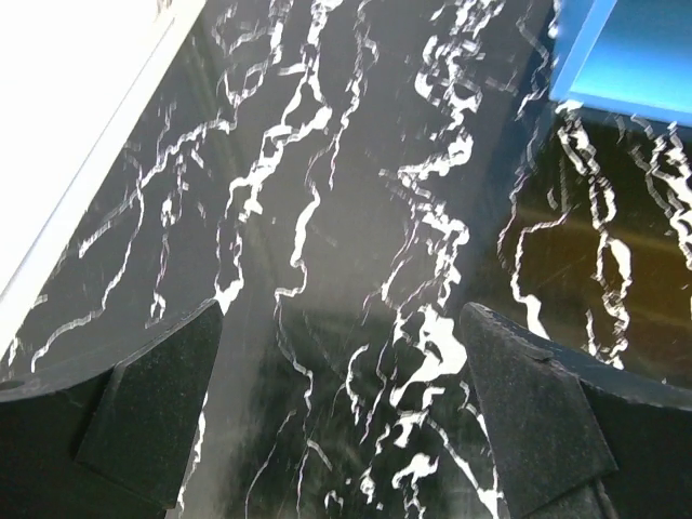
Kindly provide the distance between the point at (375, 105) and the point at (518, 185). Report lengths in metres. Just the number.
0.126
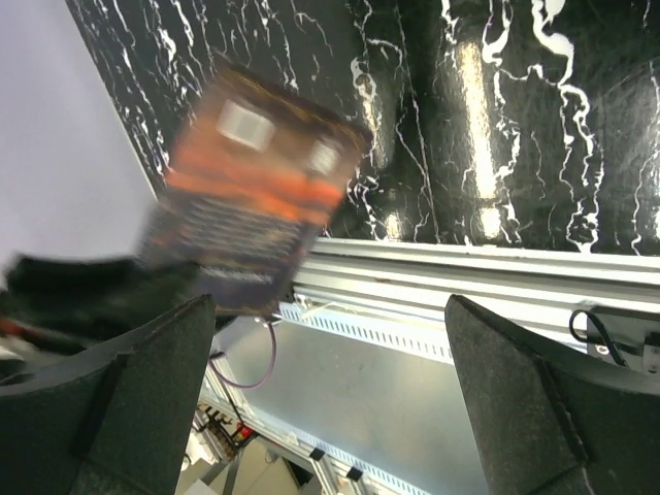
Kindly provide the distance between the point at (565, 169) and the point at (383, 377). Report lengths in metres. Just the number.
0.408
